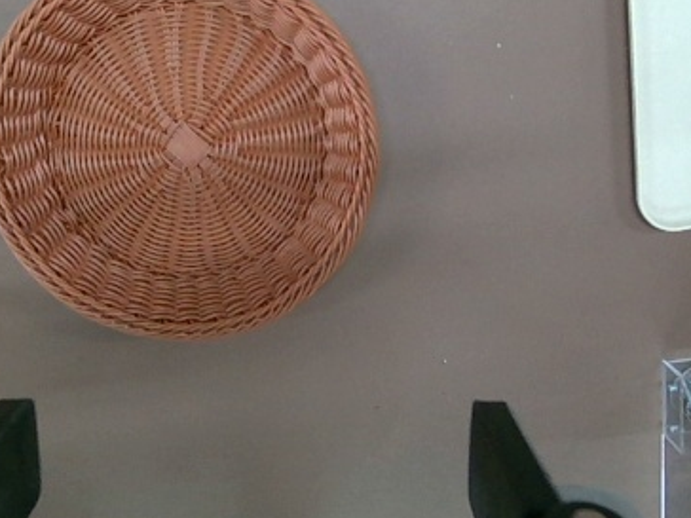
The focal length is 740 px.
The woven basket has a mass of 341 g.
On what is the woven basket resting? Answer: On a plain grey surface.
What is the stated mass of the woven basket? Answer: 341 g.
How far do the fingertips need to slide left or right to match up with the reddish-brown basket at (179, 141)? Tell me briefly. Answer: Just about 92mm left.
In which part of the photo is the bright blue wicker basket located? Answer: The wicker basket is reddish-brown, not blue; it is at the upper left.
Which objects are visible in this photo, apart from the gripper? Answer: A round wicker basket, part of a white tray-like object and part of a clear plastic object.
